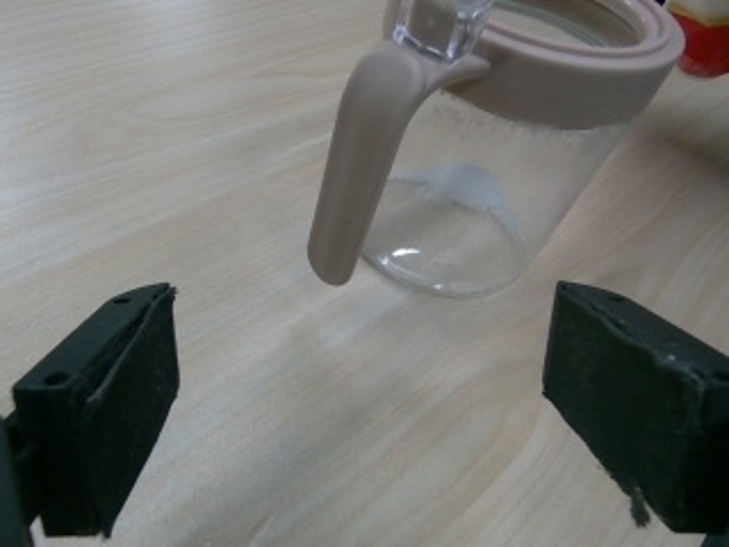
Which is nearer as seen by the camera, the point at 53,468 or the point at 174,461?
the point at 53,468

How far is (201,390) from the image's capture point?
0.144 meters

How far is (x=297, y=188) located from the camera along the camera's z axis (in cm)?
21.2

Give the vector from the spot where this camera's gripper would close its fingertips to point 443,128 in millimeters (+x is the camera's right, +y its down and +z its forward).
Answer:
(21, -47, 24)

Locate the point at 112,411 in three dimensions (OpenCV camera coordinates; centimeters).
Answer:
(-3.4, 1.9, 6.4)

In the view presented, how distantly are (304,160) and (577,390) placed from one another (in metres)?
0.166

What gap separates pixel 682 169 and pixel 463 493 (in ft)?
0.818

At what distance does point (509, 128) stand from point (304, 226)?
9.2cm

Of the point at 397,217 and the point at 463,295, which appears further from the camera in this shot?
the point at 463,295

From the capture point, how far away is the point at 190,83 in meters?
0.246

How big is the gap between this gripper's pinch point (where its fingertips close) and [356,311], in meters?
0.063

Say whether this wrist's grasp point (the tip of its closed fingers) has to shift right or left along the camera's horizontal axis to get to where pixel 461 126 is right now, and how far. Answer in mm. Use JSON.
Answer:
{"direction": "right", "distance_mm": 26}

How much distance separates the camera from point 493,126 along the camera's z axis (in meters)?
0.134

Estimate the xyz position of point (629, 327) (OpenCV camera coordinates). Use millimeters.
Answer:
(42, 9, 83)

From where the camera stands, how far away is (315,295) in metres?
0.177

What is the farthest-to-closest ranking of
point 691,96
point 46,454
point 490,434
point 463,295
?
1. point 691,96
2. point 463,295
3. point 490,434
4. point 46,454

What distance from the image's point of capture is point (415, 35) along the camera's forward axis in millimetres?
114

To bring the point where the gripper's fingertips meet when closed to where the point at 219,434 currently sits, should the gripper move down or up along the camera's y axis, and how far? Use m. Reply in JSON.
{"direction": "down", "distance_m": 0.038}

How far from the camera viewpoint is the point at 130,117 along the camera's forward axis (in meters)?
0.218

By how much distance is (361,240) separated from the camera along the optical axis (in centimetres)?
14.0

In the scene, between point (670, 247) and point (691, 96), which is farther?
point (691, 96)

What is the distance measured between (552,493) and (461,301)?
0.229 ft

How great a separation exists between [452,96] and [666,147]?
24.5cm

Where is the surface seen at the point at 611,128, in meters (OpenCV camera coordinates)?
(0.064, -0.038, 0.135)

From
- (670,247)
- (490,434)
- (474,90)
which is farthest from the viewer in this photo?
(670,247)

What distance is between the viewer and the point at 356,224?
13.4 cm

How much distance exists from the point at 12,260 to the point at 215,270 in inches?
2.64
